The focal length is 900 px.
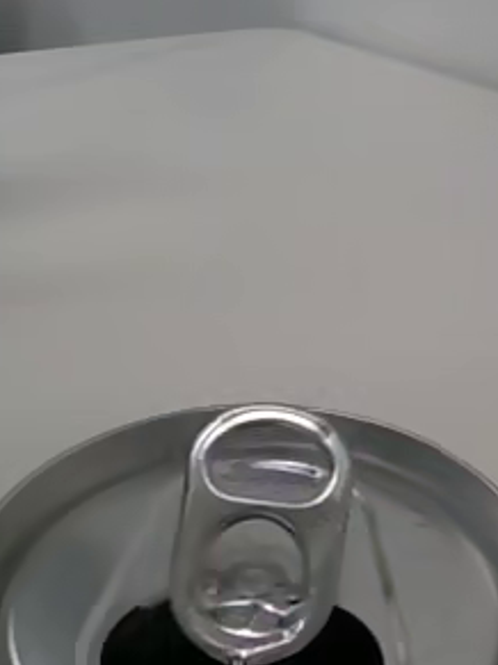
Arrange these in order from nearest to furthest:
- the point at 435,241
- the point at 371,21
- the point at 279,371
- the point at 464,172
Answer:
the point at 279,371 < the point at 435,241 < the point at 464,172 < the point at 371,21

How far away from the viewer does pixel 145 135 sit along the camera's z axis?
1.916ft

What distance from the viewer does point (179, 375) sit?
314mm

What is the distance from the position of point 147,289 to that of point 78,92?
34.7 cm

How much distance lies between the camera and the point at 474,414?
294 millimetres

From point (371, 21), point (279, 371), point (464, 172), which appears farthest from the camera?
point (371, 21)

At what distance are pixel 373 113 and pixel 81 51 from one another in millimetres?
305

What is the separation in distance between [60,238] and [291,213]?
114 mm

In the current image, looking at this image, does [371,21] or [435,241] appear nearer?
[435,241]

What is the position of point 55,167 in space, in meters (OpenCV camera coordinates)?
(-0.109, -0.091, 0.525)

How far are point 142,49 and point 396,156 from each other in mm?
360

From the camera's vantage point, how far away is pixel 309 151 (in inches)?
21.77

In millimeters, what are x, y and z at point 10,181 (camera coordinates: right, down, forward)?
(-128, -79, 499)

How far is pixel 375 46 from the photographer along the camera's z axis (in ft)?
2.668

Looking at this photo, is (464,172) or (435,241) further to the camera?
(464,172)

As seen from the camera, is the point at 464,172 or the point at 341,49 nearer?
the point at 464,172

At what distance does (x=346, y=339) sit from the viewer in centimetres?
34.1

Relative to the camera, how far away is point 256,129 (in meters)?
0.598

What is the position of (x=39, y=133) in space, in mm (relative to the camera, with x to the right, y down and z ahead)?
(-131, -123, 586)

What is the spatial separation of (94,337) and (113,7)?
3.275 ft

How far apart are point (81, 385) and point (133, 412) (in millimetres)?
26

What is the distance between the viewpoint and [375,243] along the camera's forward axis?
16.81 inches

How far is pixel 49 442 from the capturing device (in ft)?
0.909
